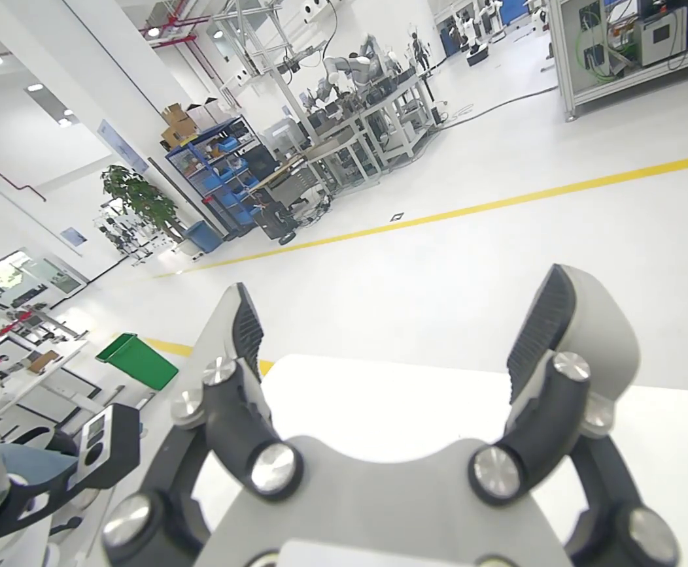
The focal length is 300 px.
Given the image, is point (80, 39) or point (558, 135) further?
point (80, 39)

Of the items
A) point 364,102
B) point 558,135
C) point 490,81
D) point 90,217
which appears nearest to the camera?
point 558,135

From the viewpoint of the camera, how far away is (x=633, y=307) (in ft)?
3.180

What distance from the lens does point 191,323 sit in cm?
352.1

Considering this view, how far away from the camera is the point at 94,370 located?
3982mm

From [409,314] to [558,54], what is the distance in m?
2.413

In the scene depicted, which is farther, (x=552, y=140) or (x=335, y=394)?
(x=552, y=140)

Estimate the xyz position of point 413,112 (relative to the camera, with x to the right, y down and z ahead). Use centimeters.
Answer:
(103.1, -249.7, 395.7)

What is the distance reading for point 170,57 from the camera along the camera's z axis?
7312 mm

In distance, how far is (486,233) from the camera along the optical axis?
177.9cm

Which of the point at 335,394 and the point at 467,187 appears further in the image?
the point at 467,187

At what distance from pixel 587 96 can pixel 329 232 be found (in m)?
2.688

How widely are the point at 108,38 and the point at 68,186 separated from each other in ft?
10.879

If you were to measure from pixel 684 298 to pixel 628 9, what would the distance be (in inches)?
111.32

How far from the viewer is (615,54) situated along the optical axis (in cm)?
182.4

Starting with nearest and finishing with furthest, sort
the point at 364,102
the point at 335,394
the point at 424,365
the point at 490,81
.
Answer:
the point at 335,394
the point at 424,365
the point at 364,102
the point at 490,81

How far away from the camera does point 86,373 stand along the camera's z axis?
3997mm

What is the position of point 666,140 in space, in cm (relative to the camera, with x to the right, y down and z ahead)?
(193.7, -85.8, 141.9)

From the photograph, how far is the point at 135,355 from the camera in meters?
2.623

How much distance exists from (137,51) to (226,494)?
6.826 m

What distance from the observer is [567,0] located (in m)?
1.754

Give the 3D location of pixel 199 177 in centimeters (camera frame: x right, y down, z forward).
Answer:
(-248.9, -191.9, 551.9)

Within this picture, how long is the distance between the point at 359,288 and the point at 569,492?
188.3 centimetres
